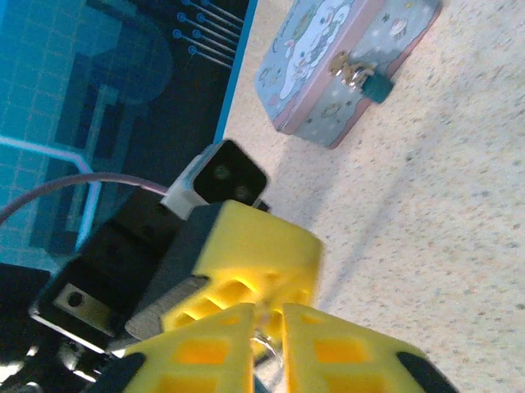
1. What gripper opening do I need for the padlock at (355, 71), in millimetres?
Just about 25 mm.
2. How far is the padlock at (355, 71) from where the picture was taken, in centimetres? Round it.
Roughly 30 cm from the viewpoint.
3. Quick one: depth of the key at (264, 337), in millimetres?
It's roughly 116 mm from the lens.
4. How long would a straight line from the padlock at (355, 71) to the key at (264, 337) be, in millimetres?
The distance is about 261 mm.
